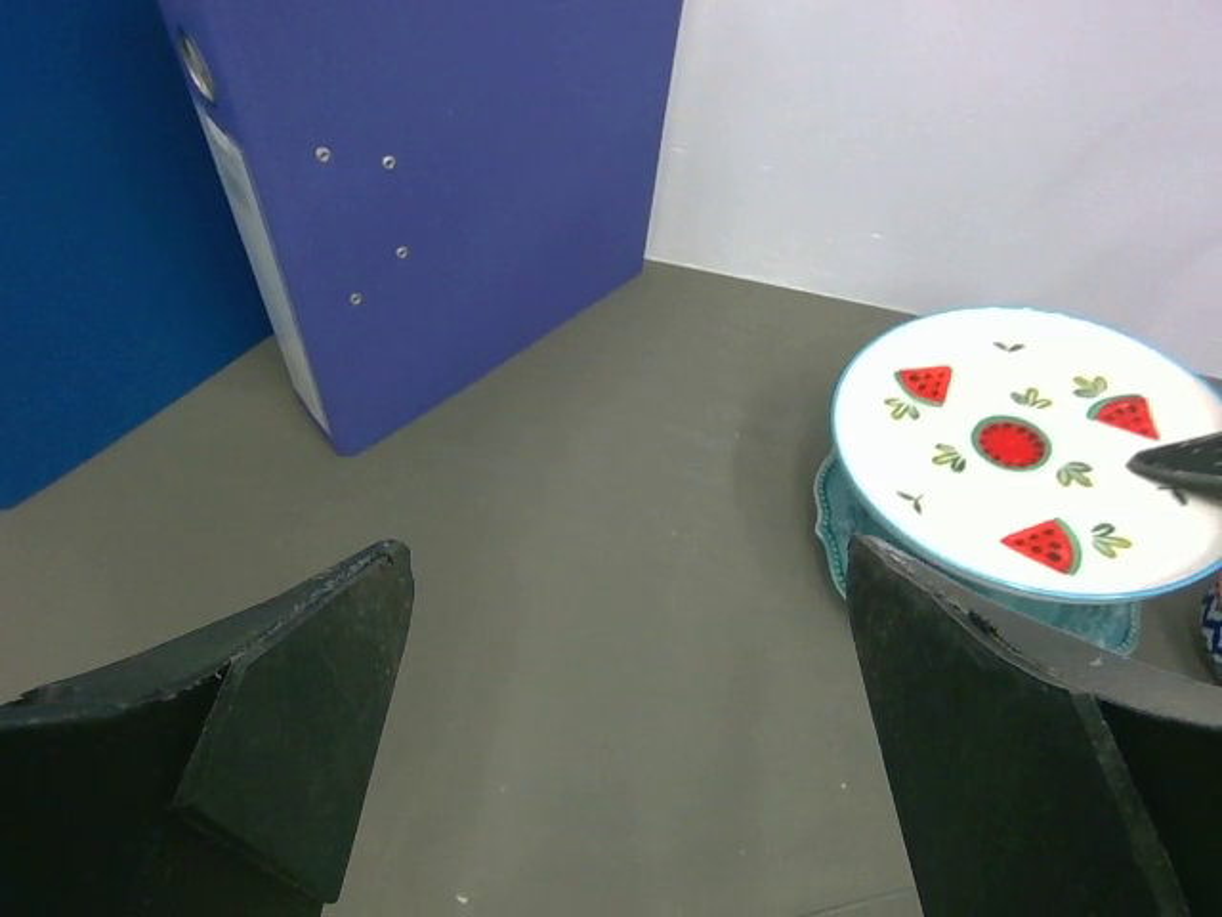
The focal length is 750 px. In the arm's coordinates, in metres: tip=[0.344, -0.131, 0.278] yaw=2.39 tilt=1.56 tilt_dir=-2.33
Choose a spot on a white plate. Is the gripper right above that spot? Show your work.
White plate: at (990, 425)
Going straight down, the gripper lands at: (551, 849)
Gap right in the picture: about 0.223 m
Gap up in the picture: about 0.199 m
Picture right, in the arm's axes = (cos(yaw), sin(yaw)) = (cos(2.39), sin(2.39)) = (-0.731, 0.683)
Picture up, in the arm's axes = (-sin(yaw), cos(yaw)) = (-0.683, -0.731)
Move = gap right * picture right + gap up * picture up = 0.223 * (-0.731, 0.683) + 0.199 * (-0.683, -0.731) = (-0.299, 0.007) m
New position = tip + move = (0.344, -0.131) + (-0.299, 0.007) = (0.045, -0.124) m
Length of the move = sqrt((-0.299)^2 + 0.007^2) = 0.299 m
Lined up (within 0.02 m)? 0.299 >= 0.02, so no
